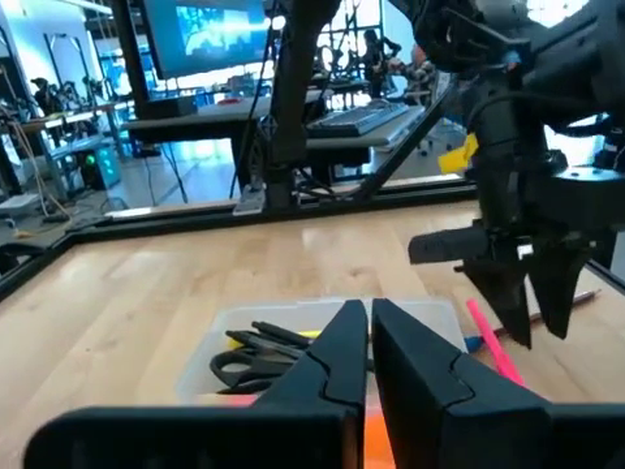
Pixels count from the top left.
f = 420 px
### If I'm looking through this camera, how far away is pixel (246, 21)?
~1464 mm.

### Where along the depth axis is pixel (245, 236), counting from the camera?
~693 mm.

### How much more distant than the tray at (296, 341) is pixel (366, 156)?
~630 mm.

